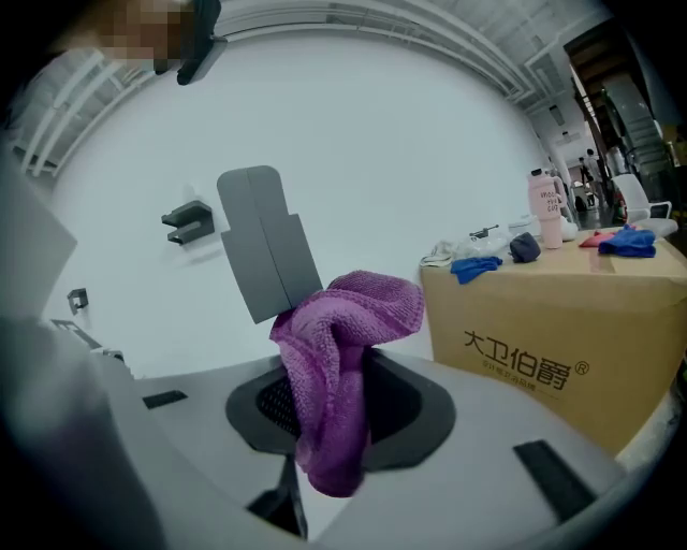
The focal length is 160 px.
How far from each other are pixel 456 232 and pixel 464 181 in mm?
326

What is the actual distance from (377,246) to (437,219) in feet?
1.095

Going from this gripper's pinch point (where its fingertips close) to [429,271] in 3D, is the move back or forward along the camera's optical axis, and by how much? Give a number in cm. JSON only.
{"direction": "forward", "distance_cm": 47.5}

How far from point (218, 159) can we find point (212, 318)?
1.966 feet

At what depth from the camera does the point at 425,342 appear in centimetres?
66.6

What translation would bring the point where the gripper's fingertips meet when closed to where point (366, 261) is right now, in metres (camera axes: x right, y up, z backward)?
(0.086, 0.093, -0.489)

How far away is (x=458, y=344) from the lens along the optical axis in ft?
1.586

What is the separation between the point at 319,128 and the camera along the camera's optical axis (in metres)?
0.538

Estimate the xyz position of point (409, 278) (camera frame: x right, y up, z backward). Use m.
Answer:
(0.262, -0.026, -0.635)

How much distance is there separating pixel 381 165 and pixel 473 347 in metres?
0.755

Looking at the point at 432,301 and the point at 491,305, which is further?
the point at 432,301

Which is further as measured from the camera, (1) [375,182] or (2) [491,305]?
(1) [375,182]

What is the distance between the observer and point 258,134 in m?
0.485

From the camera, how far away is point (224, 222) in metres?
0.480

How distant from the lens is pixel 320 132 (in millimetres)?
540

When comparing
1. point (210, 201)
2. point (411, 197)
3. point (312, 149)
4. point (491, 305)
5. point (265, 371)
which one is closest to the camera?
point (265, 371)

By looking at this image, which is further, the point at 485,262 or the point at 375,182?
the point at 375,182

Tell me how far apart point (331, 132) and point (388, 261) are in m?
0.584

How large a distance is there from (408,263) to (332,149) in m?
0.550

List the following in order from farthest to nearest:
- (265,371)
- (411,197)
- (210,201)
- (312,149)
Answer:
(411,197), (312,149), (210,201), (265,371)

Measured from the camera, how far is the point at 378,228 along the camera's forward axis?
602 mm

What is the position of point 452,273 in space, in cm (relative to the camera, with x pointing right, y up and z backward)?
(33.0, -0.3, -44.9)

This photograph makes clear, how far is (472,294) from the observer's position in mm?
391

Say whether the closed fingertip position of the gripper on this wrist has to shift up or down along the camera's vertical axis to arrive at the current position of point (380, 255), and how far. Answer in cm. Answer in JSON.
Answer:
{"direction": "up", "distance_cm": 11.8}

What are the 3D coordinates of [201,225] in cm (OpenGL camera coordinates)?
(-49.4, 16.2, -43.9)

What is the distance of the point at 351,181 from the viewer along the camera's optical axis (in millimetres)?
574

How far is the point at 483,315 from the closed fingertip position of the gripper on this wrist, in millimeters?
471
